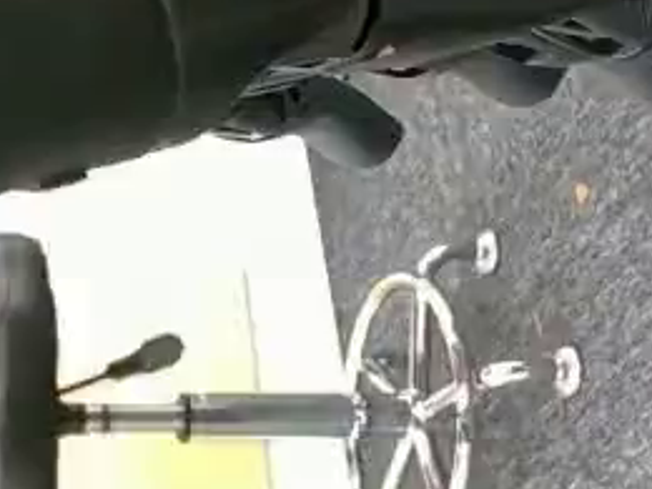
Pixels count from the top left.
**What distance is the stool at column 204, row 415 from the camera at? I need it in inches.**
34.4 in.

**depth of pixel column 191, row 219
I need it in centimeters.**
117.1 cm.

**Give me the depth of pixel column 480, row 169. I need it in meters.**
0.925 m.

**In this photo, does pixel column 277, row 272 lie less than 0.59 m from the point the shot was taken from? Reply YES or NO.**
NO.

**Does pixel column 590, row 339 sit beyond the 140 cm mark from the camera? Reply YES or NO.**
NO.

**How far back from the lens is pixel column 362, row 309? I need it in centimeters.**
110.0 cm.

